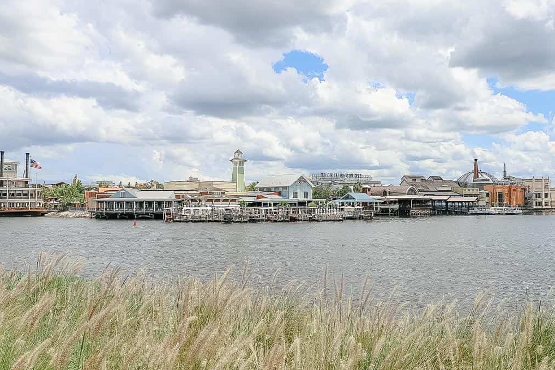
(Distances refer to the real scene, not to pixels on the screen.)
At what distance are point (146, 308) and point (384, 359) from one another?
4389mm

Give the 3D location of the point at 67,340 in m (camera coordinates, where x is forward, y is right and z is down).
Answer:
(3.55, -1.39, 1.04)

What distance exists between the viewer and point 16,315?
6064mm

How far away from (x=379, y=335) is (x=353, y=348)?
1.16 meters

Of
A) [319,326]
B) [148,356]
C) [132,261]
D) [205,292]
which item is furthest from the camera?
[132,261]

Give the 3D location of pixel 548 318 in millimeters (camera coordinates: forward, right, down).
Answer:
(6963, 3787, 1877)

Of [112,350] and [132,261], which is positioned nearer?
[112,350]

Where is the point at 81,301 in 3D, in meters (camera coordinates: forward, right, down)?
(7.95, -2.90, 1.75)

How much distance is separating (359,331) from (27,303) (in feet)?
14.5

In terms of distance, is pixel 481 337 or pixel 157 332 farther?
pixel 157 332

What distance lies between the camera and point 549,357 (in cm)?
575

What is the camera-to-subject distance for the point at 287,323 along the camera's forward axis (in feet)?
24.8

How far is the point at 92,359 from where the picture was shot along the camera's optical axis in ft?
9.72

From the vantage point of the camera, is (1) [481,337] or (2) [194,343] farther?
(1) [481,337]

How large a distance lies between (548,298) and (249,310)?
13.0 metres

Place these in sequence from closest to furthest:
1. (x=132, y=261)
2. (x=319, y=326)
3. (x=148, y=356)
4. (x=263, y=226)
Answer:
1. (x=148, y=356)
2. (x=319, y=326)
3. (x=132, y=261)
4. (x=263, y=226)

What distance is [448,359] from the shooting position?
546 cm

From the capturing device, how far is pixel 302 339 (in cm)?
561

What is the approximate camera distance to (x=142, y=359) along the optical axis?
361 centimetres

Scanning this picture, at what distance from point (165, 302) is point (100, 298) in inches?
36.5

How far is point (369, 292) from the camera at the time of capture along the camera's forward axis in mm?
7347

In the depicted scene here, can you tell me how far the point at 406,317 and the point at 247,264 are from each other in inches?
135

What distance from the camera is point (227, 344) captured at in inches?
155
